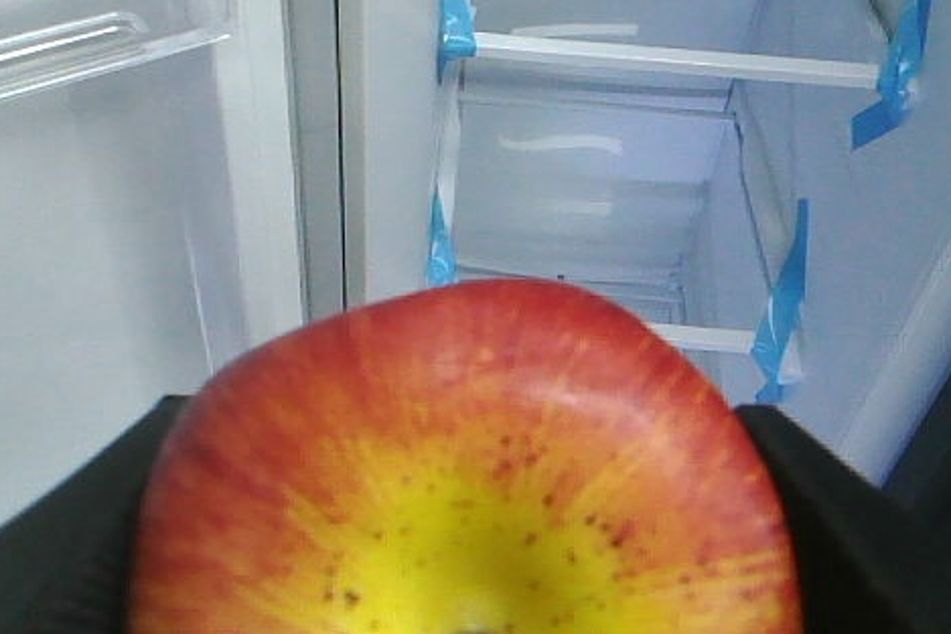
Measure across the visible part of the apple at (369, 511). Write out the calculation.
Physical span ≈ 5.8 cm
Endpoints: (142, 511), (779, 511)
Apparent span = 779 − 142 = 637 px
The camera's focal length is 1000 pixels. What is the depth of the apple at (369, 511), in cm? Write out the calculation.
Depth = focal length × physical span ÷ apparent span = 1000 × 5.8 ÷ 637 = 9.1 cm
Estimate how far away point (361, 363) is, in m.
0.09
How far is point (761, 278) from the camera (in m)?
0.90
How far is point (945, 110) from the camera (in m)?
0.59
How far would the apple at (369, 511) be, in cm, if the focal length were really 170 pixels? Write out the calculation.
Depth = focal length × physical span ÷ apparent span = 170 × 5.8 ÷ 637 = 1.5 cm
